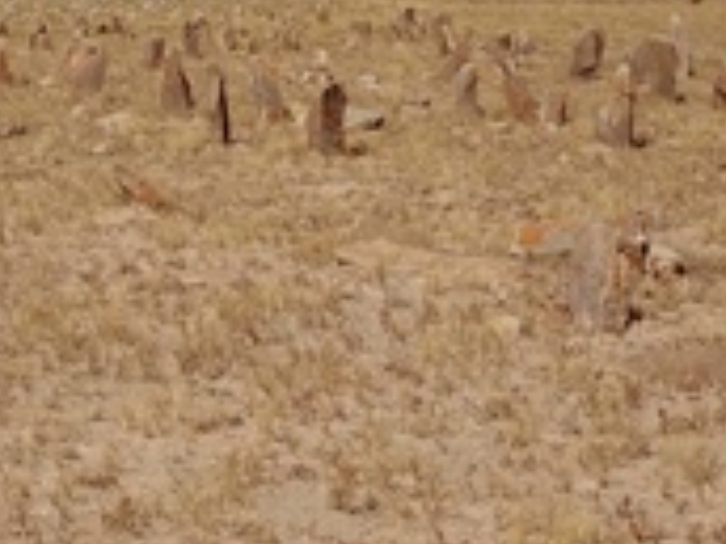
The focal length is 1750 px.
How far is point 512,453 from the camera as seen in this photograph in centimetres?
981

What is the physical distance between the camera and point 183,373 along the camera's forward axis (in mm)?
11174

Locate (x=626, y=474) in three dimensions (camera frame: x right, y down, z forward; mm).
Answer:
(1340, 1053, 9575)

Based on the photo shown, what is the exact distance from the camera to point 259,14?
36.9 meters

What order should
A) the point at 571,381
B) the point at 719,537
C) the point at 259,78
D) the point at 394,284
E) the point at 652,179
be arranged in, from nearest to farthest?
the point at 719,537 < the point at 571,381 < the point at 394,284 < the point at 652,179 < the point at 259,78

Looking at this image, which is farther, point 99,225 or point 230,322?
point 99,225

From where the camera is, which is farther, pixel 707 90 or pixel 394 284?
pixel 707 90

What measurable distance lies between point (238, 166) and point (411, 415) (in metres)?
8.55

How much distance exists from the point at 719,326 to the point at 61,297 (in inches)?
181

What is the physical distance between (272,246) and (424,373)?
382cm

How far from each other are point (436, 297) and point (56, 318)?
2.86 meters

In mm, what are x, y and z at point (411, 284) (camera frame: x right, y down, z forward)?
(342, 93, 13538)

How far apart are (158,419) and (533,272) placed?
15.1 ft

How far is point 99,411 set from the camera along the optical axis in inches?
405

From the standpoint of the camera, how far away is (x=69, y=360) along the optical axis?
11306 millimetres

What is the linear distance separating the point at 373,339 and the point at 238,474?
2.97 m

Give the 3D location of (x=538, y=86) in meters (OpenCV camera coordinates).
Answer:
(2.43, -2.65, 25.76)

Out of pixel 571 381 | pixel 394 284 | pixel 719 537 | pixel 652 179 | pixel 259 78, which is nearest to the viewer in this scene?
pixel 719 537

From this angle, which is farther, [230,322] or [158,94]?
[158,94]

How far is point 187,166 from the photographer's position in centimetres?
1861

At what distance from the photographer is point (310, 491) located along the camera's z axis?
9.18 m

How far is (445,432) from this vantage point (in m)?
10.2

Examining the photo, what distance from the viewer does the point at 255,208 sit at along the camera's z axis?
16.4 m
